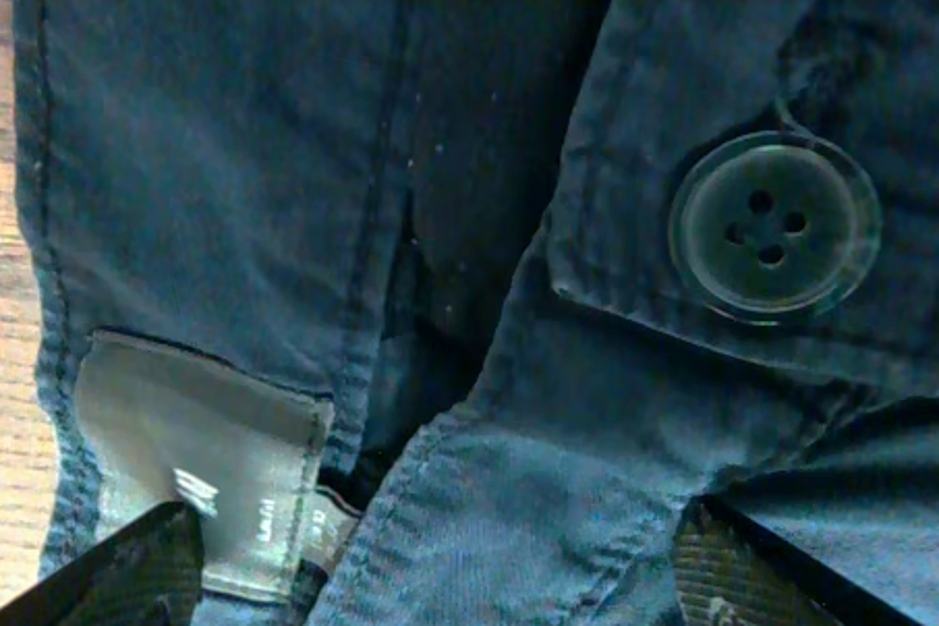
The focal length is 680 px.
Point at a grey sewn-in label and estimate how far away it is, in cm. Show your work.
Location: (208, 438)
Edges: (81, 426), (336, 520)
Span in pixels = sqrt((336 - 81)**2 + (520 - 426)**2) = 272 px
Actual span ~ 3.6 cm
Distance = focal length * actual span / span in pixels = 680 * 3.6 / 272 = 9.0 cm
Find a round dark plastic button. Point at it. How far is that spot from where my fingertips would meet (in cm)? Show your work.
Where the fingertips would meet: pixel (433, 536), depth ~ 9.5 cm
Round dark plastic button: pixel (774, 214), depth ~ 6.8 cm
Ahead = object depth - fingertip depth = 6.8 - 9.5 = -2.7 cm
Right of the fingertips ~ 3.5 cm
Down from the fingertips ~ -4.2 cm
Total distance = sqrt(ahead**2 + right**2 + down**2) = sqrt((-2.7)**2 + 3.5**2 + (-4.2)**2) = 6.1 cm
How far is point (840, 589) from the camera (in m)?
0.066
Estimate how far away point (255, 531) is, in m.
0.093
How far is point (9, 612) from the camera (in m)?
0.062
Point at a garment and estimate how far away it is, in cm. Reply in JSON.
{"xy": [367, 123], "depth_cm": 7.0}
